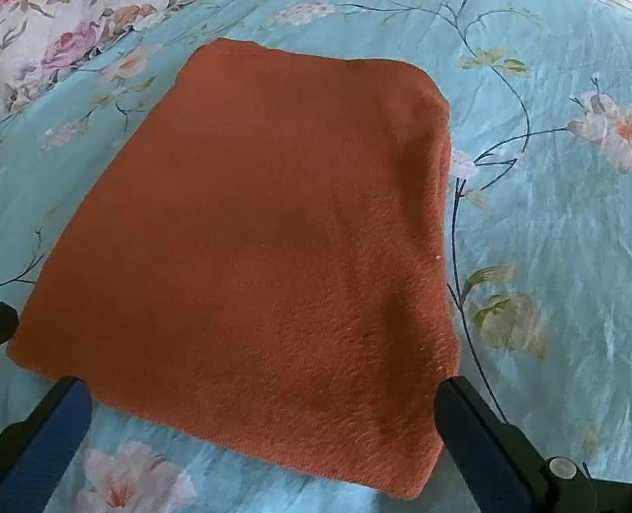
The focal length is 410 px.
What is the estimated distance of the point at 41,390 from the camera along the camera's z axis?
192mm

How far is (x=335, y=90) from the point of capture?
10.98 inches

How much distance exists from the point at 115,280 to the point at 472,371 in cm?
18.6

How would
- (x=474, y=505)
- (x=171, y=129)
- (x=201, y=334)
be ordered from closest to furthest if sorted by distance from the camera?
(x=474, y=505) → (x=201, y=334) → (x=171, y=129)

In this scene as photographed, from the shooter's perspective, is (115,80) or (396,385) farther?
(115,80)

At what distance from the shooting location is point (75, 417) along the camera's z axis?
0.087 meters

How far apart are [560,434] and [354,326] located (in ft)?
0.345

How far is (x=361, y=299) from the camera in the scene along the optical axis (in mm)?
174

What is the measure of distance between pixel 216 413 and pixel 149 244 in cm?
10.1

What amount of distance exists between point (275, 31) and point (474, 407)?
45.2 cm

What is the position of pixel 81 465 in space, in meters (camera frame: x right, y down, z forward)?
(-0.118, 0.109, 0.167)

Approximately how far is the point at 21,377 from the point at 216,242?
0.154 meters

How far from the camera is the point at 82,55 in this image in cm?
50.8

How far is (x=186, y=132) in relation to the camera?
0.268 meters

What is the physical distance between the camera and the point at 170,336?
6.90 inches

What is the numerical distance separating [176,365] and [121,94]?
382mm

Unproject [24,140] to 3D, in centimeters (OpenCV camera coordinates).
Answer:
(-35.7, -14.9, 40.4)

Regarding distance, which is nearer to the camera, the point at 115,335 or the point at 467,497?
the point at 467,497

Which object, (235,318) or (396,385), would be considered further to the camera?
(235,318)

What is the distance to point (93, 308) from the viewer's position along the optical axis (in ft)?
0.621

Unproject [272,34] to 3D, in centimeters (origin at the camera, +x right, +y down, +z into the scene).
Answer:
(-4.2, -25.4, 42.0)

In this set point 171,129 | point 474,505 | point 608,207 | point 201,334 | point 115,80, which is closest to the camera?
point 474,505

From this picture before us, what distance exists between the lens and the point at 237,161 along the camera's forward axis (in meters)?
0.240
